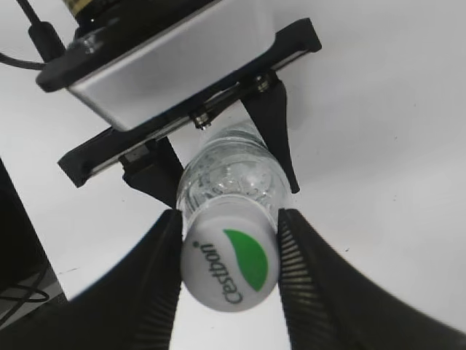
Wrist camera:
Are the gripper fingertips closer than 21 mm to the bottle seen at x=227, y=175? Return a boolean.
False

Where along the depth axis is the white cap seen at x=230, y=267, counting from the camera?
104 mm

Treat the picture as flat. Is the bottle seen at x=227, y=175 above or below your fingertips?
Above

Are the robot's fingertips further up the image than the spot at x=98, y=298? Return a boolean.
True

